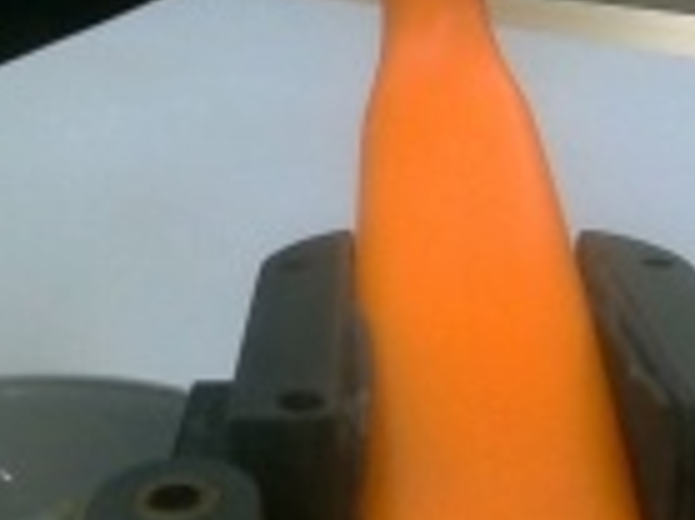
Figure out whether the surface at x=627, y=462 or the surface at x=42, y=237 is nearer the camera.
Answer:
Of the surface at x=627, y=462 and the surface at x=42, y=237, the one nearer the lens is the surface at x=627, y=462.
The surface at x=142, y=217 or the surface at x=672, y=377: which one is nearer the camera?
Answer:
From the camera's viewpoint, the closer of the surface at x=142, y=217 and the surface at x=672, y=377 is the surface at x=672, y=377.
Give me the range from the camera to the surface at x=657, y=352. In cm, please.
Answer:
In camera coordinates, the surface at x=657, y=352 has a depth of 8.4 centimetres.
